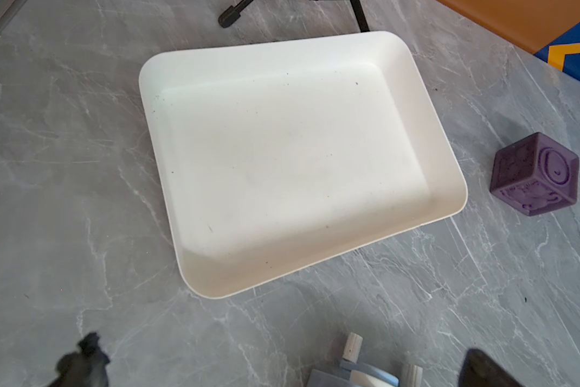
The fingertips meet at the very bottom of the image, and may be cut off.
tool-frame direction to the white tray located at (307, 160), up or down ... down
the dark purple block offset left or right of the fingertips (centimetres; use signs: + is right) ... +25.0
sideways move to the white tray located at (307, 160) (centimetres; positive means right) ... +1.8
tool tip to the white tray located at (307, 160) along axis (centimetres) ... 25.2
